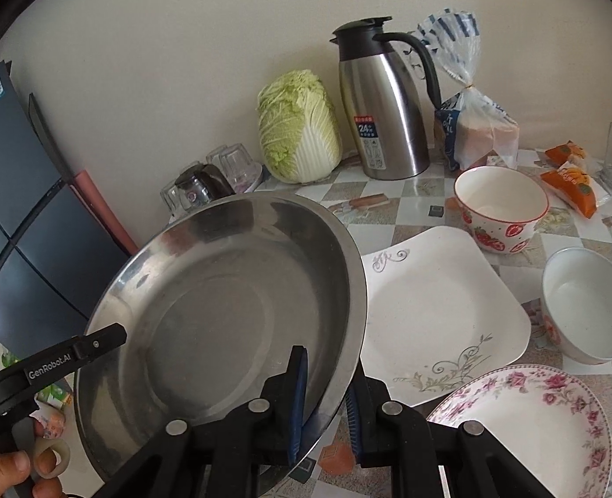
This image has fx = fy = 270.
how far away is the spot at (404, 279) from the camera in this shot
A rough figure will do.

About 26 centimetres.

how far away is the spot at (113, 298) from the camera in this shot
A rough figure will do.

About 19 centimetres.

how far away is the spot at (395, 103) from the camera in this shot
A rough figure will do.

About 35 centimetres.

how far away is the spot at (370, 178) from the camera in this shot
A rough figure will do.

About 46 centimetres.

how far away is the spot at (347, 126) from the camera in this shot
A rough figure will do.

About 50 centimetres.

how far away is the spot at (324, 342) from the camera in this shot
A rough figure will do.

About 14 centimetres.

